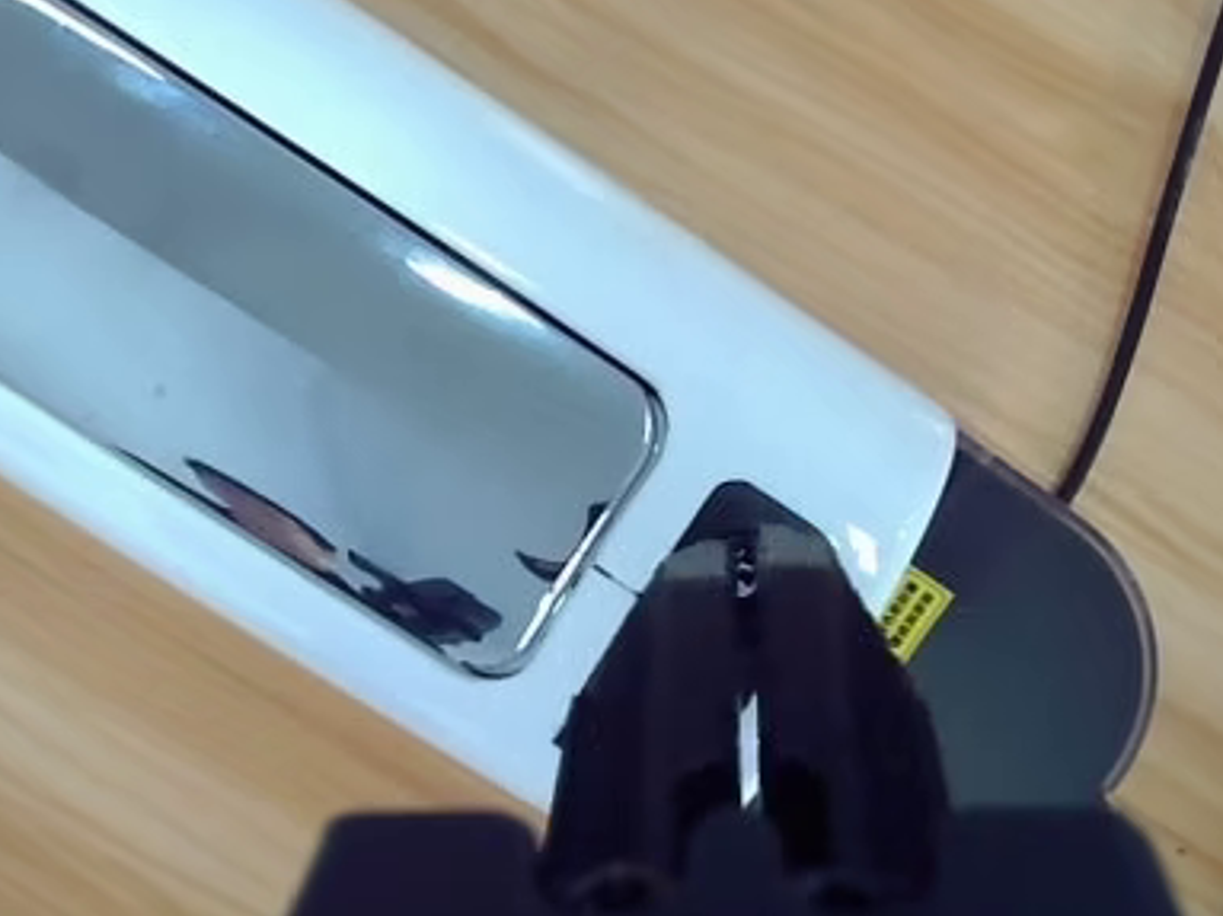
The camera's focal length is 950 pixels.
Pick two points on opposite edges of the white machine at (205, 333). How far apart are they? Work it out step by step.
Real span ≈ 8.9 cm
Edges: (81, 522), (399, 40)
Span in pixels = √((399 − 81)² + (522 − 40)²) = 577 px
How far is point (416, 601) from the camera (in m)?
0.138
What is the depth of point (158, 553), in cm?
14.6
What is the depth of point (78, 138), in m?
0.128
